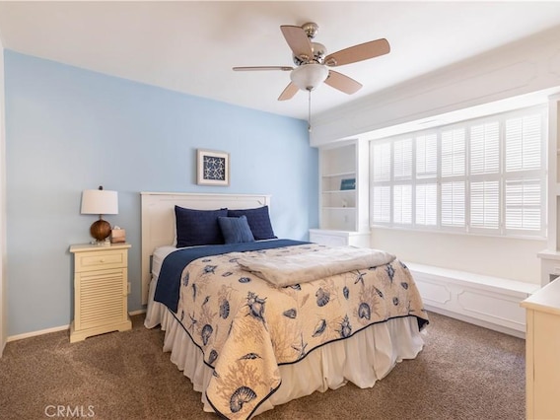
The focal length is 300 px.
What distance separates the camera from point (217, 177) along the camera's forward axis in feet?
12.1

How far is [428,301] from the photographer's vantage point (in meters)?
3.26

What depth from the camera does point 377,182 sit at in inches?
171

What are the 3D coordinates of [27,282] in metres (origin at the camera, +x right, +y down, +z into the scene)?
(-2.24, 0.64, 2.60)

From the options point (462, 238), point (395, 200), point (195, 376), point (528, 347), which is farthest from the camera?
point (395, 200)

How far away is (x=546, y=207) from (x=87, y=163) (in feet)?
14.4

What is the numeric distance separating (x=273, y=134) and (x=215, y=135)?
92 cm

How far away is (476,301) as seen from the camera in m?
2.85

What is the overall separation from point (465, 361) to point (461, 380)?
0.98 ft

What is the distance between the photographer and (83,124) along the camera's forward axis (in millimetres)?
2833

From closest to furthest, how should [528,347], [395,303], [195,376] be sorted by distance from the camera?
[528,347]
[195,376]
[395,303]

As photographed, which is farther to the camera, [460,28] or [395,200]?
[395,200]

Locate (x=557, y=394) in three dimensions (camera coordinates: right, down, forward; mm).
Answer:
(879, 585, 940)

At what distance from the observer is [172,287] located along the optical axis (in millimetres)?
2346

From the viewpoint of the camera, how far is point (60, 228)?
274 cm

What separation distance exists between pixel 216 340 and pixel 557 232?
118 inches

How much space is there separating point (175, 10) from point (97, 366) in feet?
8.36

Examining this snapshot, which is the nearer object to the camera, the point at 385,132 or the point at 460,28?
the point at 460,28

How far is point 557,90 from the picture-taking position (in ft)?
7.93

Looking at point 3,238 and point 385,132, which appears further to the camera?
point 385,132

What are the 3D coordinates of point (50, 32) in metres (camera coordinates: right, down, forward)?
(-1.76, -1.37, 2.26)

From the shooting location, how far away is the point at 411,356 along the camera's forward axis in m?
2.22

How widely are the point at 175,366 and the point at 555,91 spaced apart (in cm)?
368
